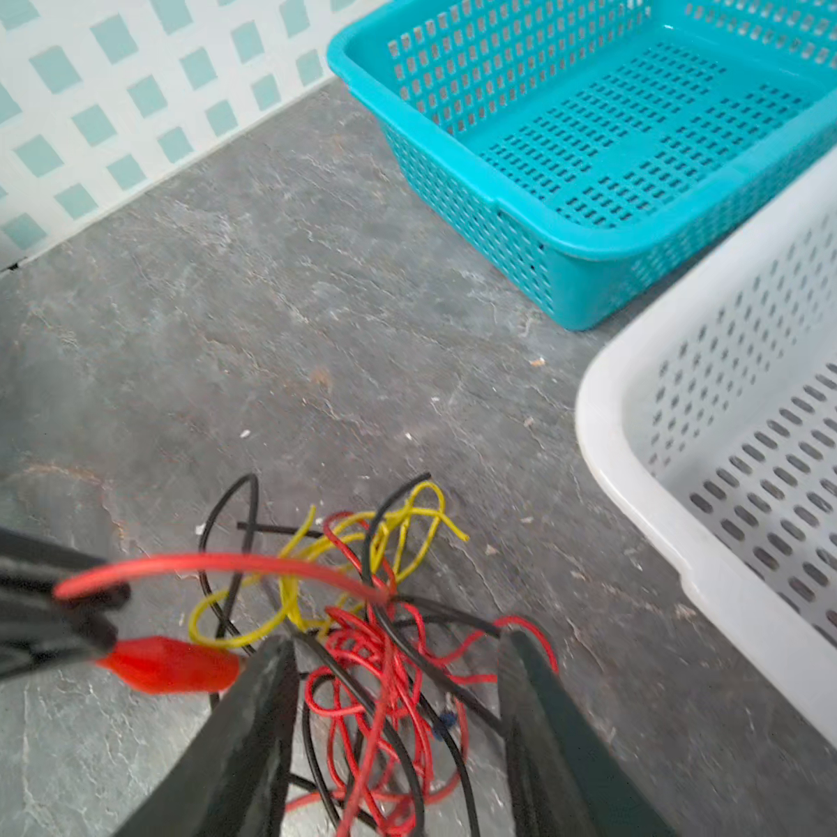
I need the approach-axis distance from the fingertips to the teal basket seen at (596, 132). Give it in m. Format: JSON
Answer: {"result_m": 0.360}
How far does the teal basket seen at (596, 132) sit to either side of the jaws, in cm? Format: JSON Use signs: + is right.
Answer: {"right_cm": 16.4}
